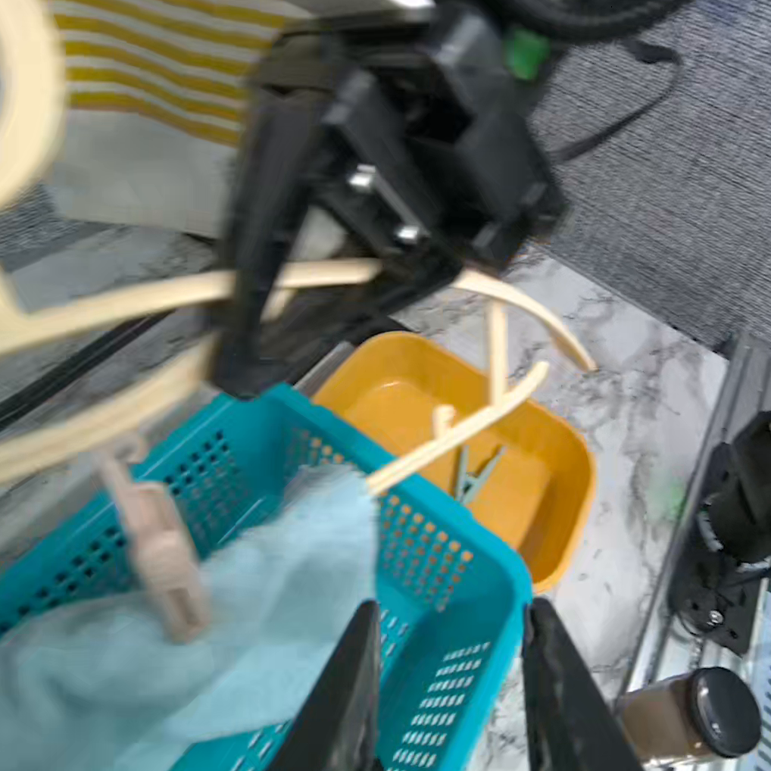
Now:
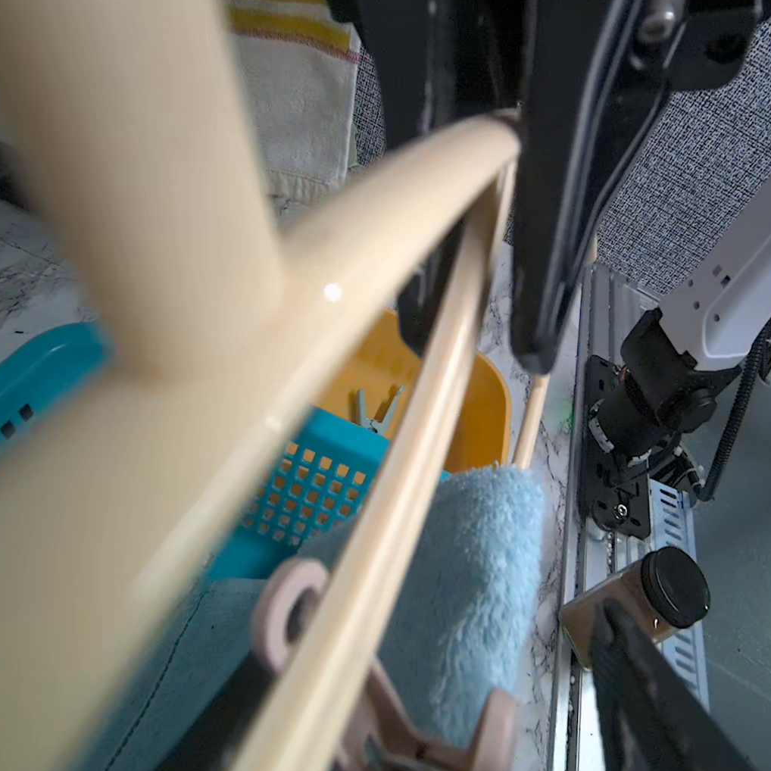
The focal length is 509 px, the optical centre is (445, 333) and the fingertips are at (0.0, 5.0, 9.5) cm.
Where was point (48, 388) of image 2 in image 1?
[235, 419]
